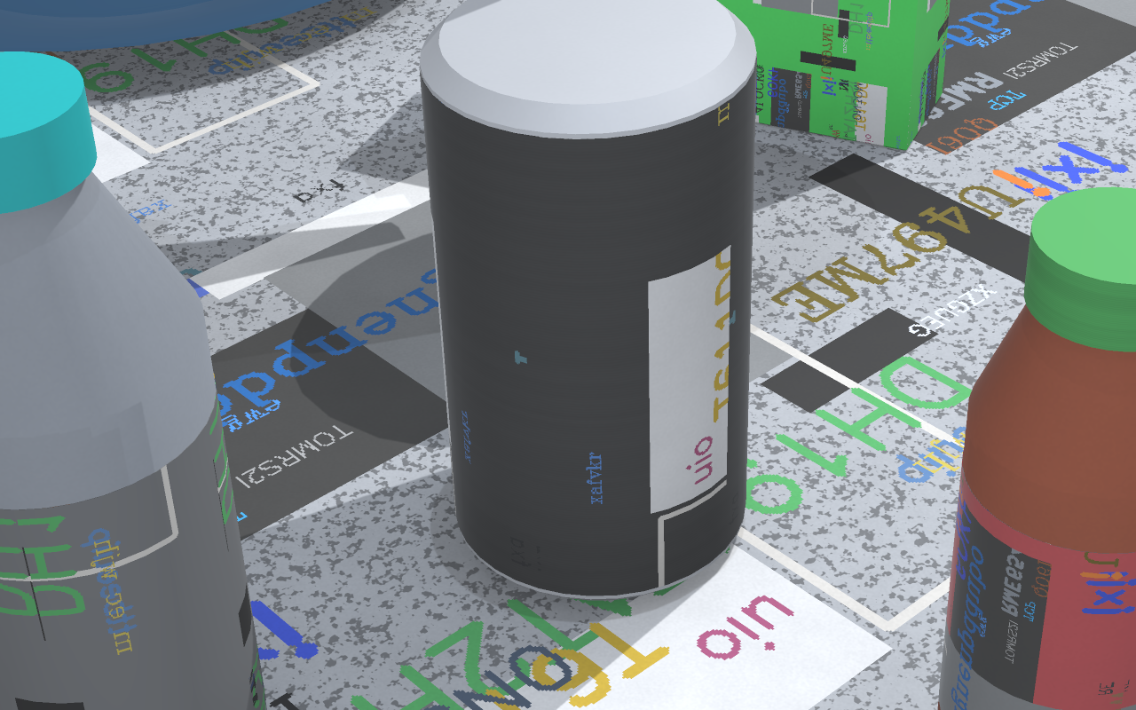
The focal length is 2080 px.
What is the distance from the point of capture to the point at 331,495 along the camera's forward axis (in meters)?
0.484

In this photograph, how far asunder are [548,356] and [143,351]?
9.7 centimetres

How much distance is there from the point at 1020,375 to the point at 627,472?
10.3cm

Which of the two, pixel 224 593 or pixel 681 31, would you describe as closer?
pixel 224 593

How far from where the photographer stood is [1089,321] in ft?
1.095

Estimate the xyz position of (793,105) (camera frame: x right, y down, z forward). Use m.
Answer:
(0.067, -0.074, 0.613)

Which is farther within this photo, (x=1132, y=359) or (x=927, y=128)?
(x=927, y=128)

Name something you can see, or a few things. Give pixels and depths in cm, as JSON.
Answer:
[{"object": "can", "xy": [594, 284], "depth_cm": 39.9}]

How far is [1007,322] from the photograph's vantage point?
0.533m

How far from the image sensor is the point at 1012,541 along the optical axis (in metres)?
0.357

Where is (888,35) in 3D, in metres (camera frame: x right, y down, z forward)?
(0.091, -0.090, 0.587)

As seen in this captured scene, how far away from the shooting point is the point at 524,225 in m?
0.395

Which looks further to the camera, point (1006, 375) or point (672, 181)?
point (672, 181)

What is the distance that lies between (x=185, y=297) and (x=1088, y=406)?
0.499ft

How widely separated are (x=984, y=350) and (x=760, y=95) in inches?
5.06

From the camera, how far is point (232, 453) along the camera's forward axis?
499 millimetres

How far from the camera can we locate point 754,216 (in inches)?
22.80

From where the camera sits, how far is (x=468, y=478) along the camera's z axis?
17.61 inches
